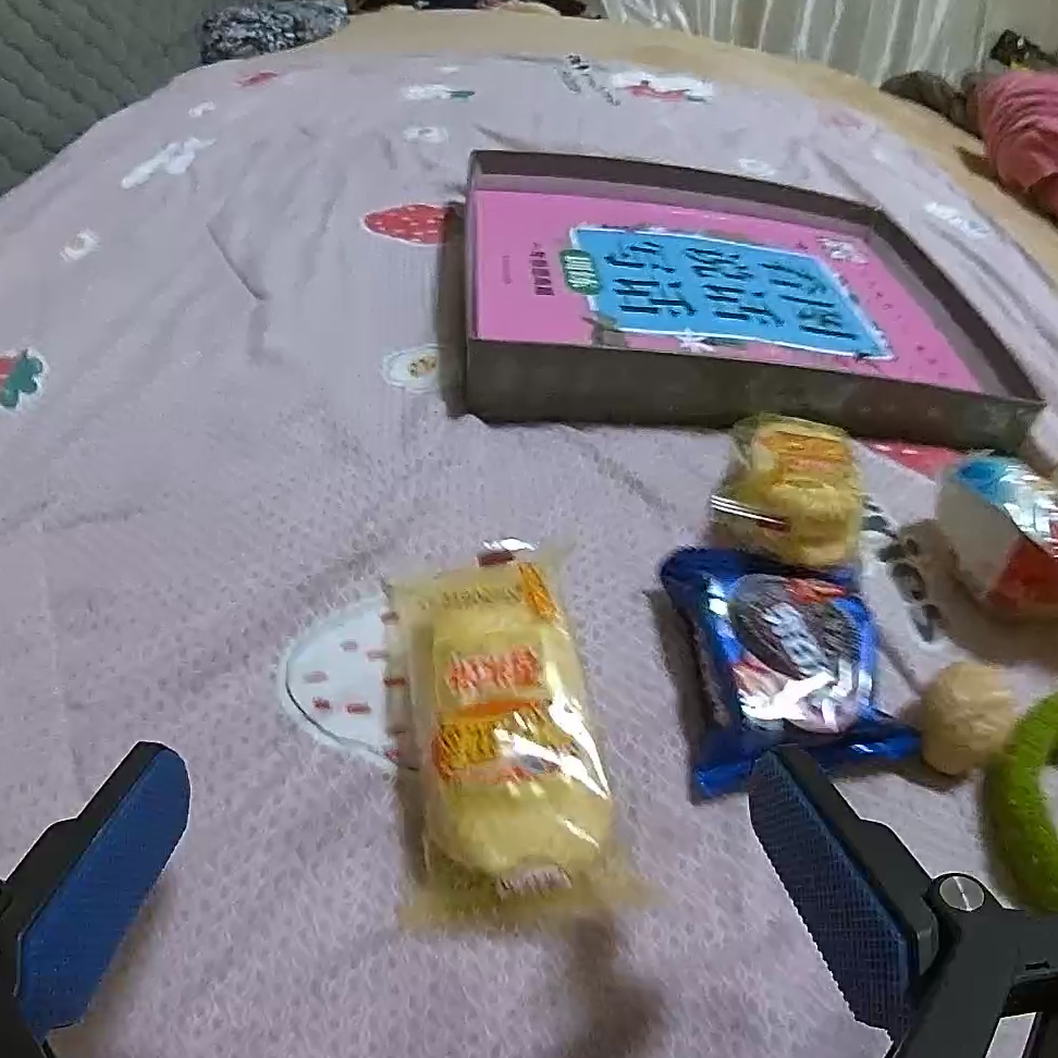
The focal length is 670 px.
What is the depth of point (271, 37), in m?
0.86
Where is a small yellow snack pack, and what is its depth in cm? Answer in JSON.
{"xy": [513, 784], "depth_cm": 14.1}
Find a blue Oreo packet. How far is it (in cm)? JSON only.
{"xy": [785, 641], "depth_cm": 17.2}
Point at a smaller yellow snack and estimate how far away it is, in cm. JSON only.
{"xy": [790, 499], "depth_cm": 18.6}
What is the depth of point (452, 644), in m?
0.16
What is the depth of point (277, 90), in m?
0.56
